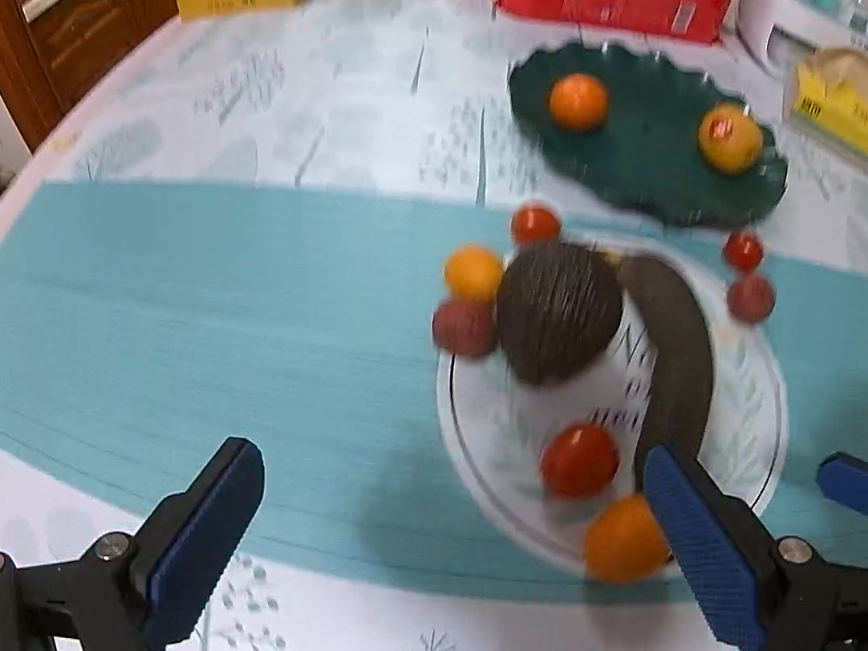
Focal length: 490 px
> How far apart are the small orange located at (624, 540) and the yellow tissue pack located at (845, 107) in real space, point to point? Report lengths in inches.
~19 inches
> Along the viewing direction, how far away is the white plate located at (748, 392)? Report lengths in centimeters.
~24 centimeters
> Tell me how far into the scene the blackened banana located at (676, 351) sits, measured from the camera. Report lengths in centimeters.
~22 centimeters
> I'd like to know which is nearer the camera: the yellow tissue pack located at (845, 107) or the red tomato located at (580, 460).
The red tomato
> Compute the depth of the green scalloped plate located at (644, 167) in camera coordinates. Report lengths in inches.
~13 inches
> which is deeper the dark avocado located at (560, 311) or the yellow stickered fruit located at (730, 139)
The yellow stickered fruit
